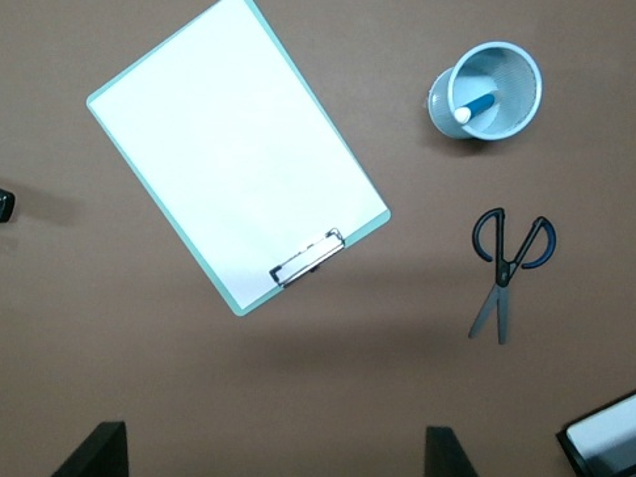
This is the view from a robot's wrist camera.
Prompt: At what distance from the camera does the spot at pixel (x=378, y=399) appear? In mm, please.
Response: 624

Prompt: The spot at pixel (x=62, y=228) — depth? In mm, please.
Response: 602

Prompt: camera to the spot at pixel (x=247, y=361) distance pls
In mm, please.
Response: 620

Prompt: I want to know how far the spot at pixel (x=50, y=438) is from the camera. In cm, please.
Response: 63.4

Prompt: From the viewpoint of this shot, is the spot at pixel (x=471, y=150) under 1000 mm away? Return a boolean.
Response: true

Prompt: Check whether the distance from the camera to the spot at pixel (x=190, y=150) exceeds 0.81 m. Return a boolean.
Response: false

